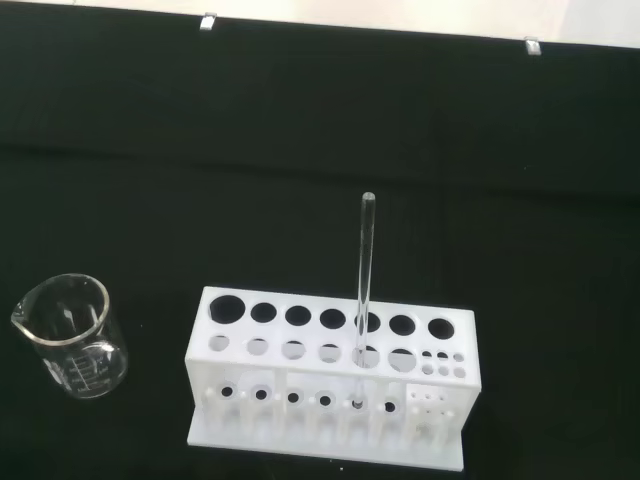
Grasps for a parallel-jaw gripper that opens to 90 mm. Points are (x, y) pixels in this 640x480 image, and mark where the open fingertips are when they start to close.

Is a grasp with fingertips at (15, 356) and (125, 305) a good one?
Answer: Yes

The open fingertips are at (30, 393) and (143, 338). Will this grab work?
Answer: No

